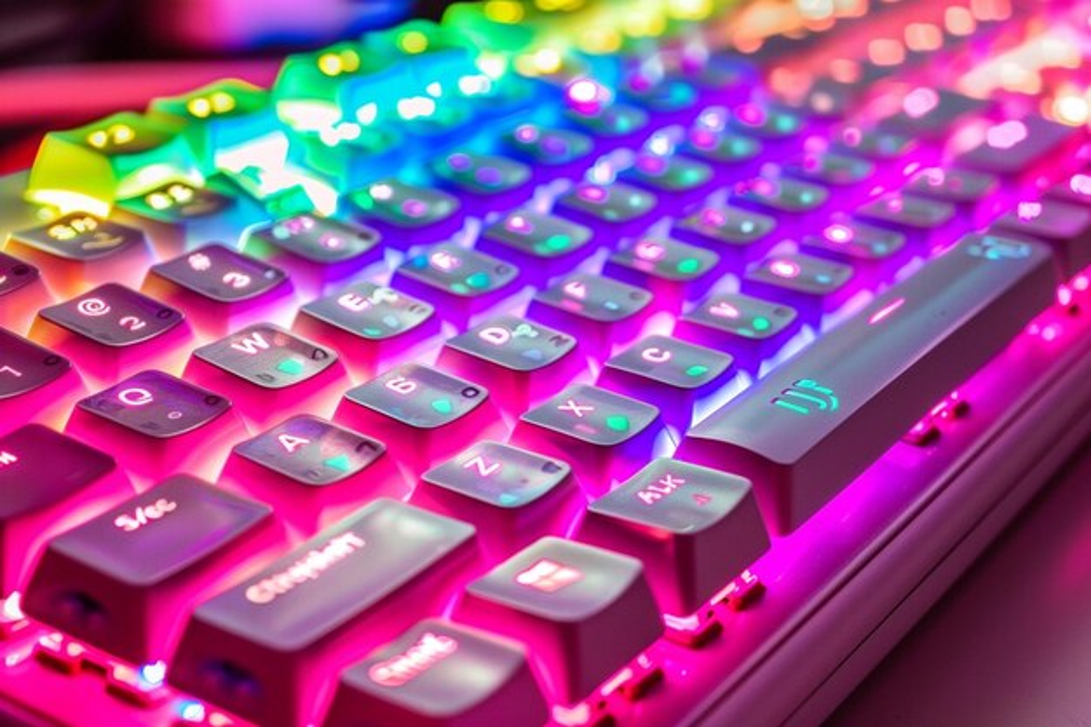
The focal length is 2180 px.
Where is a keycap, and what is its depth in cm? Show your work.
Position in the image: (877, 379)
Opposite edges: (738, 473), (1044, 250)
Apparent span = sqrt((1044 - 738)^2 + (473 - 250)^2) = 379 px
Physical span: about 7.0 cm
Depth = focal length * physical span / apparent span = 2180 * 7.0 / 379 = 40.3 cm
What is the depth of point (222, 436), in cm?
37.1
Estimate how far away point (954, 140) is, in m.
0.533
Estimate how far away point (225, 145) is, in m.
0.474
